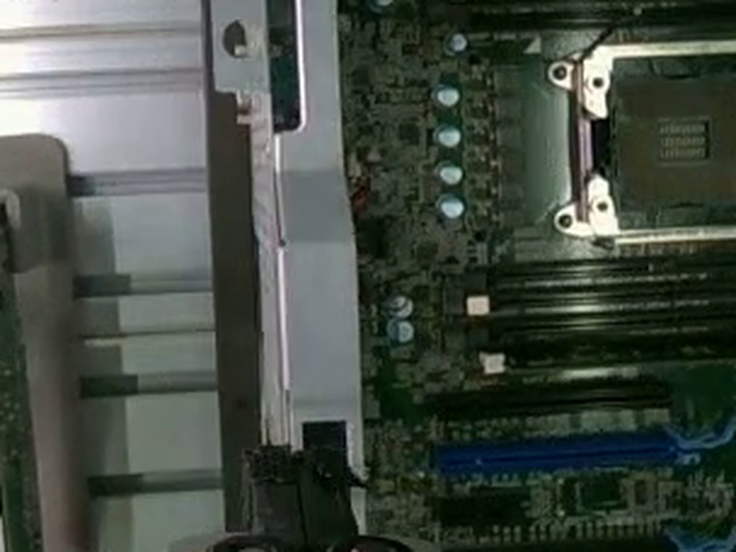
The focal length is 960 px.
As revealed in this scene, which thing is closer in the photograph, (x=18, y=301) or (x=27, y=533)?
(x=27, y=533)

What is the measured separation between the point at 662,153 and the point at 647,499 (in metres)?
0.133

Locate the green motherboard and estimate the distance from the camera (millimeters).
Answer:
[642,325], 379 millimeters

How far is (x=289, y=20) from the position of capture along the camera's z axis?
21.6 centimetres

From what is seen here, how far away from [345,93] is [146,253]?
0.099 meters

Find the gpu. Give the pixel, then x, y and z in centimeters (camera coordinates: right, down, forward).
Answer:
(6, 398), at (-11.6, 4.0, 29.9)

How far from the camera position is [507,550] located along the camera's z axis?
0.386 metres

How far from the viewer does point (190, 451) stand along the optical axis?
38.1 cm

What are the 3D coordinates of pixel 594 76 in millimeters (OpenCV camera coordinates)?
(84, -75, 362)

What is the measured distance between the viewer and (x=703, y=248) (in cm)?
38.0

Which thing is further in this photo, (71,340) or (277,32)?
(71,340)

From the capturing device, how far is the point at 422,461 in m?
0.375

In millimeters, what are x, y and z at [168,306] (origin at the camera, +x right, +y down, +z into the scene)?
(-79, 12, 373)

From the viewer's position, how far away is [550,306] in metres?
0.373

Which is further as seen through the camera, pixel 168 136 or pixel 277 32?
pixel 168 136

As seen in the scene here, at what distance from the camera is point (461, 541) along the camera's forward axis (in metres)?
0.382

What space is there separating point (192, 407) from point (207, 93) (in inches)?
4.91

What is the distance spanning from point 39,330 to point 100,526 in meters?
0.083

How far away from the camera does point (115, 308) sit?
0.370 m
